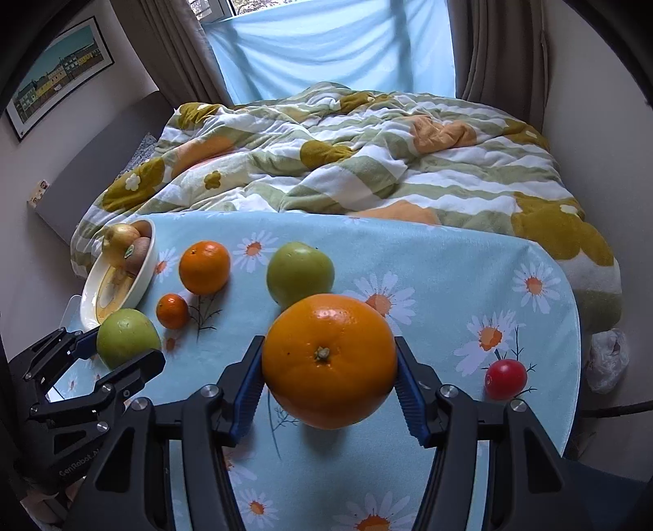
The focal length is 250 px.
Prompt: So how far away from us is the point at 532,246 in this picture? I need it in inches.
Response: 7.6

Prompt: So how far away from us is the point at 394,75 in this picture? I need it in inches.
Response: 37.3

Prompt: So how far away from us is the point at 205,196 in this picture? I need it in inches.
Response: 27.3

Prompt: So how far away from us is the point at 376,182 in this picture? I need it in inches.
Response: 20.0

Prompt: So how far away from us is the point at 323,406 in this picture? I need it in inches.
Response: 3.2

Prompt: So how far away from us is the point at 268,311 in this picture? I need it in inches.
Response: 8.7

